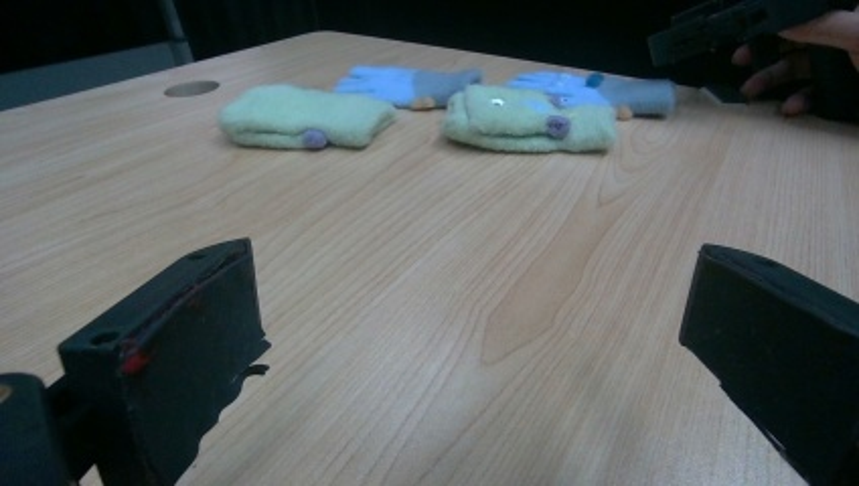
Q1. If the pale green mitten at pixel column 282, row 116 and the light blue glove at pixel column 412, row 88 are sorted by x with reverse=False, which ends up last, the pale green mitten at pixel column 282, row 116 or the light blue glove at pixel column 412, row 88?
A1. the light blue glove

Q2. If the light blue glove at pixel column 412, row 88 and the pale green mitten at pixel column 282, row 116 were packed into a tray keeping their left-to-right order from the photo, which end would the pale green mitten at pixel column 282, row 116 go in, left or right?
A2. left

